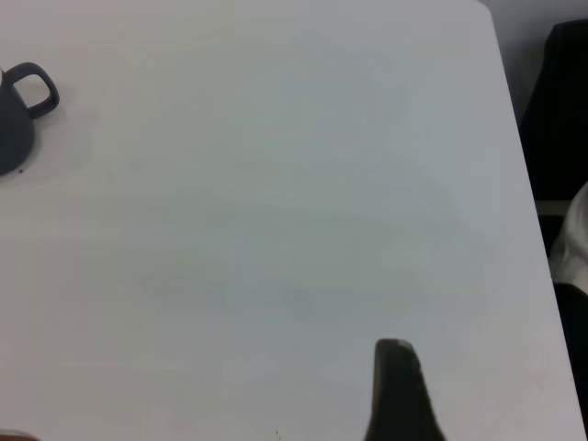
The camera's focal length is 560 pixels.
Q: Would the point at (138,155) be more than 30 cm from the camera in this shot? Write 1 for yes and 0 for no.
A: 1
Q: What's the front-to-back distance from the point at (239,271) to the point at (216,90), relative to the camera? Tell me briefly.
A: The point at (216,90) is farther from the camera than the point at (239,271) by 10.8 cm.
Q: Where along the depth axis is the point at (319,51), counting from the camera? Tell me briefly.
A: The z-distance from the camera to the point at (319,51) is 65.3 cm.
